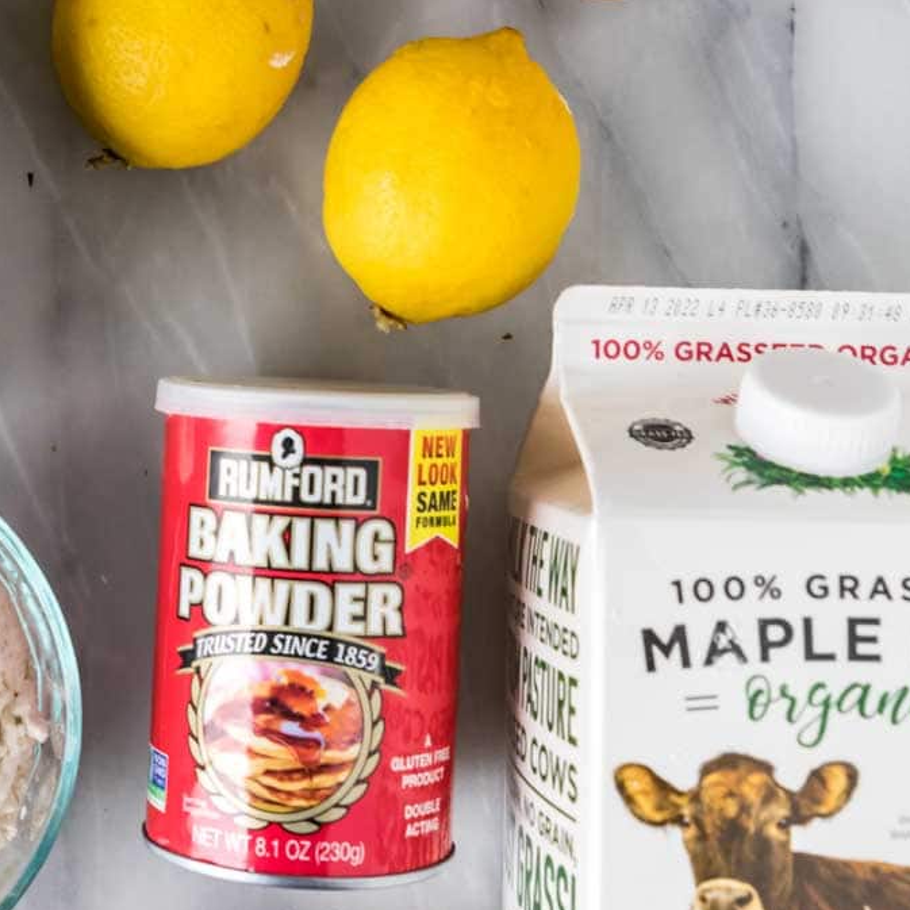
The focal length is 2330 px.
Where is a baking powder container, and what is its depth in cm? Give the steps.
Position in the image: (307, 628)
Edges: (298, 880), (317, 384)
Apparent size = √((317 − 298)² + (880 − 384)²) = 496 px
True size ≈ 10.5 cm
Distance from the camera = focal length × true size / apparent size = 2330 × 10.5 / 496 = 49.3 cm
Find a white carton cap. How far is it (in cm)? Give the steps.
Position in the image: (820, 413)
Edges: (740, 394), (898, 430)
Apparent size = √((898 − 740)² + (430 − 394)²) = 162 px
True size ≈ 3.2 cm
Distance from the camera = focal length × true size / apparent size = 2330 × 3.2 / 162 = 46.0 cm
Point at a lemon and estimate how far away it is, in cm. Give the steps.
Position in the image: (450, 177)
Edges: (392, 323), (509, 31)
Apparent size = √((509 − 392)² + (323 − 31)²) = 315 px
True size ≈ 6.7 cm
Distance from the camera = focal length × true size / apparent size = 2330 × 6.7 / 315 = 49.6 cm
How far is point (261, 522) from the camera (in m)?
0.488
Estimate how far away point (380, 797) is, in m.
0.495
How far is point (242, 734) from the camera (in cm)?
49.2
